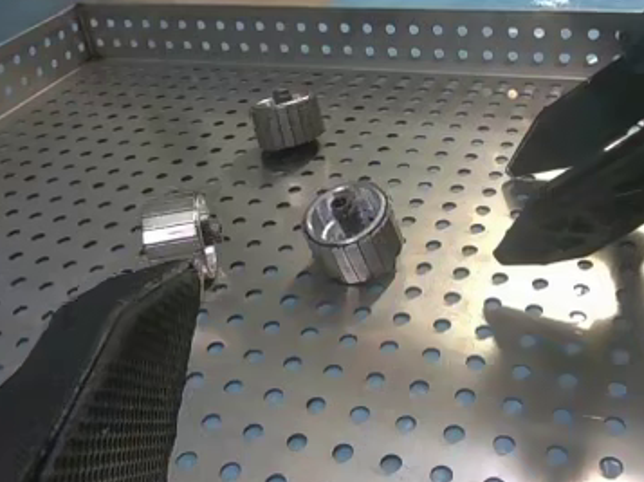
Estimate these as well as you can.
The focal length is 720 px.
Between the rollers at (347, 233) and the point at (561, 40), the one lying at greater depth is the point at (561, 40).
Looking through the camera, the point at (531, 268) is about 27 cm away.
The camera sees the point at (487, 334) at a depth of 25 cm.
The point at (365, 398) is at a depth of 23 cm.
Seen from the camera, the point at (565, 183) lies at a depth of 24 cm.
